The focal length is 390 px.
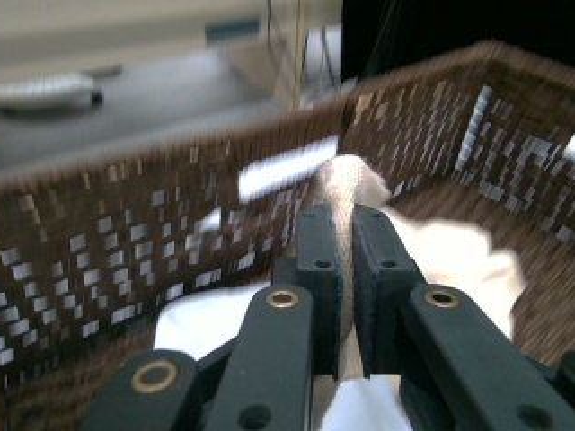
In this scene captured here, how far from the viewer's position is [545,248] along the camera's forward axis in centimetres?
29.6

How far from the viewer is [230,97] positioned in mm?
1816

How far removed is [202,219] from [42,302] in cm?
9.0

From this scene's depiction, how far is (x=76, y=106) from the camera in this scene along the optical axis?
5.618ft

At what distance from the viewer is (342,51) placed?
157.4 cm

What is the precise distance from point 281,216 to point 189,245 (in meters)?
0.064

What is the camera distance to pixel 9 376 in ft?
0.692

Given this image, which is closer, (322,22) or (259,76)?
(322,22)

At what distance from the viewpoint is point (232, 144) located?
0.694 ft

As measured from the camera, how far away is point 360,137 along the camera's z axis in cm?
26.7

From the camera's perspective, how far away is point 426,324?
64mm

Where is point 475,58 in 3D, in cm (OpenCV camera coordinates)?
(14.5, -12.1, 29.5)

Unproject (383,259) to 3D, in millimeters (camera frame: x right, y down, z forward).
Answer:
(20, 9, 81)

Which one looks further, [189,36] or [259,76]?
[259,76]

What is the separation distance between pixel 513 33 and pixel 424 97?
3.675 ft

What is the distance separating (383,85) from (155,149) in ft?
0.509

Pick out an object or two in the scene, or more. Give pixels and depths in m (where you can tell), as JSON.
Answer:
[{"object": "brown wicker basket", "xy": [87, 234], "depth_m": 0.192}, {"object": "beige cloth", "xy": [351, 178]}, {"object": "white cloth", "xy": [457, 257], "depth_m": 0.255}]

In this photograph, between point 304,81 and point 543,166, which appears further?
point 304,81
